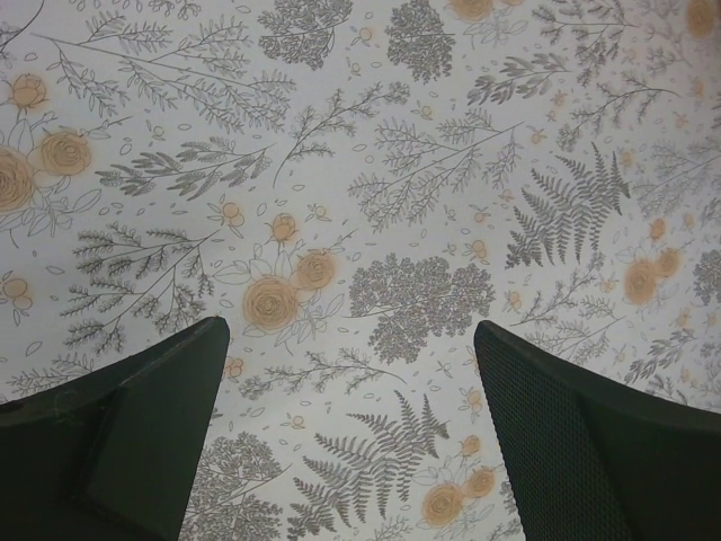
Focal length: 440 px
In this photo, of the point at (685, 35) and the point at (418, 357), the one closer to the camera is the point at (418, 357).
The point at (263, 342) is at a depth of 12.6 in.
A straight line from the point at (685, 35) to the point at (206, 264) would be 19.5 in long.
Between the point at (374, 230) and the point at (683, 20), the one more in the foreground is the point at (374, 230).
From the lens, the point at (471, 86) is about 14.0 in away.
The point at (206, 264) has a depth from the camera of 11.9 in.
